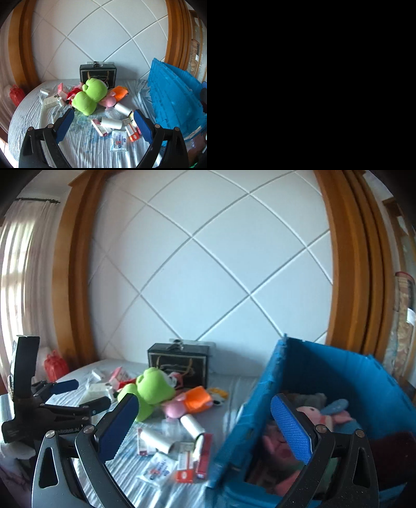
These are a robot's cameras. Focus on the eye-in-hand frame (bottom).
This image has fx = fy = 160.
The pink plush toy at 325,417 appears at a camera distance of 27.0 cm.
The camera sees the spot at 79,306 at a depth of 79.3 cm.
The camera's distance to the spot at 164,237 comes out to 68.0 cm.
